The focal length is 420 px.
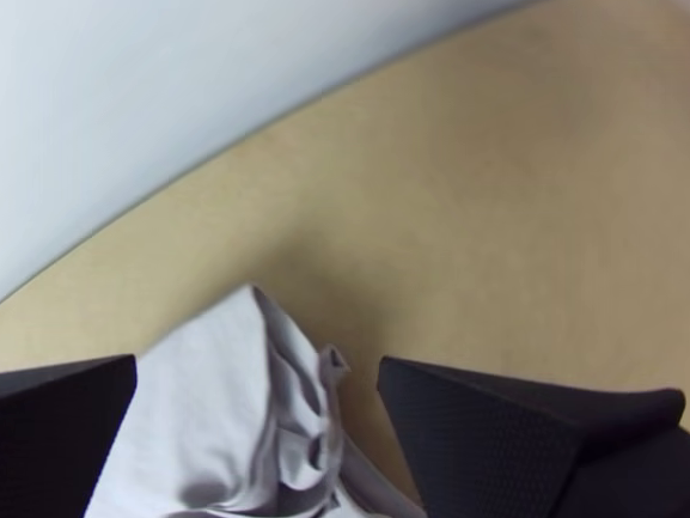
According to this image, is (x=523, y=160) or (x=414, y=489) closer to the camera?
(x=414, y=489)

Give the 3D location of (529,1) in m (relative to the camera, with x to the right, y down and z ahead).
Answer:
(0.244, -0.305, 0.397)

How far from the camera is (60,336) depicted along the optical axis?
30.7 cm

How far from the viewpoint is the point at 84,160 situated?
29.6cm

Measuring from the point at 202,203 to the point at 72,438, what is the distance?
0.29m

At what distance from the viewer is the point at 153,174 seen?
354 millimetres

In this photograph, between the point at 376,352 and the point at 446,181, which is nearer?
the point at 376,352

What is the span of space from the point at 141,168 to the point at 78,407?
1.069 feet

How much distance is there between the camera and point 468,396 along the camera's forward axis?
72 millimetres

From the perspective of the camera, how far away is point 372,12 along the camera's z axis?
32.7 centimetres

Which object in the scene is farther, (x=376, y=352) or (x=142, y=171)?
(x=142, y=171)

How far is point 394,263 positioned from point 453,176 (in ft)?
0.27

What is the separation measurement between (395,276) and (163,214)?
0.20 metres

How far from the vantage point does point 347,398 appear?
9.92 inches

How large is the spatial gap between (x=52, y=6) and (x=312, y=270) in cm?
26.1

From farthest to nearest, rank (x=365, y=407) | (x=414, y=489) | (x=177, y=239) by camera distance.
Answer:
(x=177, y=239) > (x=365, y=407) > (x=414, y=489)

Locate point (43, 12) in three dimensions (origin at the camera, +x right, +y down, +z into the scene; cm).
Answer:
(-18.5, -16.6, 18.0)

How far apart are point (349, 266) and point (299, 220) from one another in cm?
5.4

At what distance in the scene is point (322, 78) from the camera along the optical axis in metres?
0.36

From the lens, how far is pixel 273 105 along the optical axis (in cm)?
36.4

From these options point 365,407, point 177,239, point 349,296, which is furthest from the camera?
point 177,239

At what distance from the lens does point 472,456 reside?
0.07 meters

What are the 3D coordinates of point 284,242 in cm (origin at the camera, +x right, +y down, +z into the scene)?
(-4.5, -1.2, 30.2)
